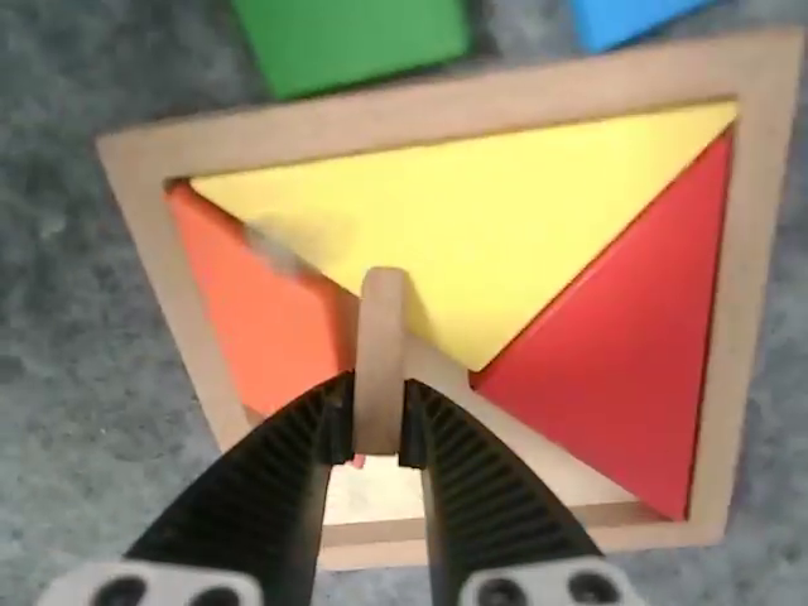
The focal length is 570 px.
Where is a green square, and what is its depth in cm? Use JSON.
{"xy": [354, 38], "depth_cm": 9.7}
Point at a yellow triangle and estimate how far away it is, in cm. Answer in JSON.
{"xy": [505, 215], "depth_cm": 11.1}
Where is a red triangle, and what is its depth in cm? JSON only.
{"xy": [631, 341], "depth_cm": 12.2}
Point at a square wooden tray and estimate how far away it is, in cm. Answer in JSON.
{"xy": [417, 107], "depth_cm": 10.4}
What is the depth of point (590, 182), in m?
0.108
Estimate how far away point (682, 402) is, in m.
0.129
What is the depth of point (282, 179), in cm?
11.0
